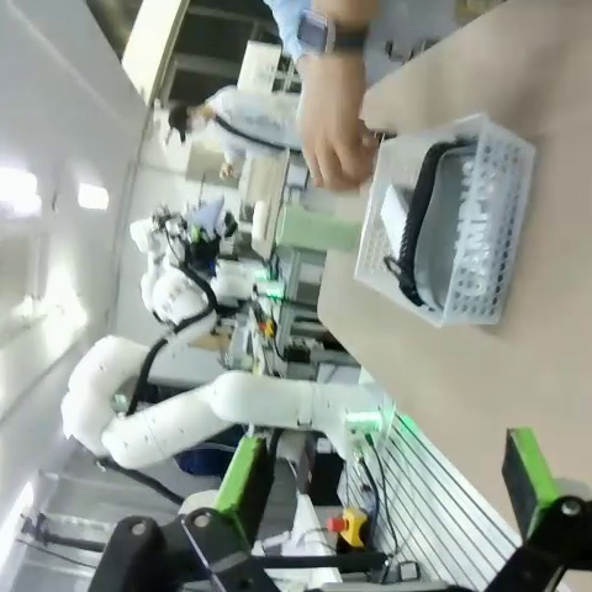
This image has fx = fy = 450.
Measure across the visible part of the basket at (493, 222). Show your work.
Physical span ≈ 21.5 cm
Opposite edges: (423, 318), (465, 117)
Span in pixels = √((465 − 423)² + (318 − 117)²) = 205 px
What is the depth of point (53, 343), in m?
3.041
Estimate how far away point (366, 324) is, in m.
0.818
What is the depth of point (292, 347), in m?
2.686
